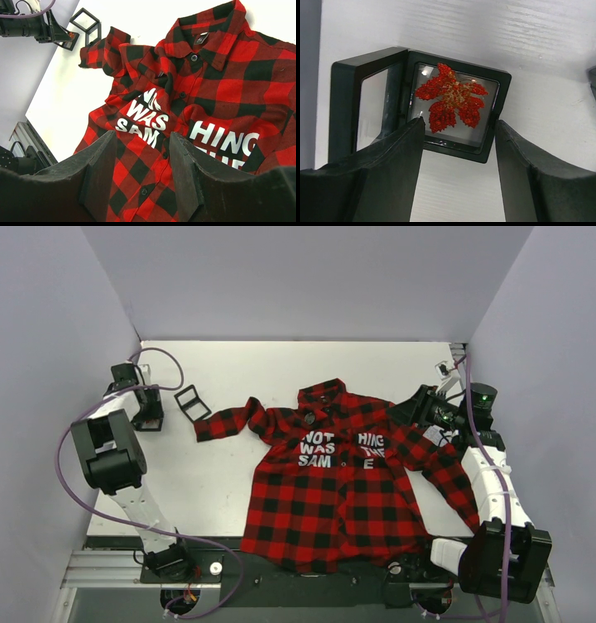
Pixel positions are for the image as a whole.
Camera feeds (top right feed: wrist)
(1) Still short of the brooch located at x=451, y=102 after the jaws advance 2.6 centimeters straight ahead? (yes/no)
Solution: No
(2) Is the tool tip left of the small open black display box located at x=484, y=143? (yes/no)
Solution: Yes
